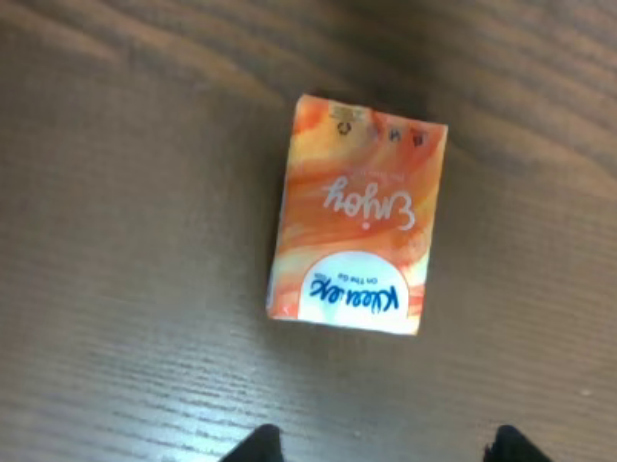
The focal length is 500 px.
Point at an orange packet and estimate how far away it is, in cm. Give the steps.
Position in the image: (366, 154)
Opposite edges: (342, 326), (372, 108)
Size in pixels = sqrt((372 - 342)^2 + (326 - 108)^2) = 220 px
Real size: about 7.4 cm
Distance = focal length * real size / size in pixels = 500 * 7.4 / 220 = 16.8 cm
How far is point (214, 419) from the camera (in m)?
0.187
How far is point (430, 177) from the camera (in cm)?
17.2
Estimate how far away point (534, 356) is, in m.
0.208
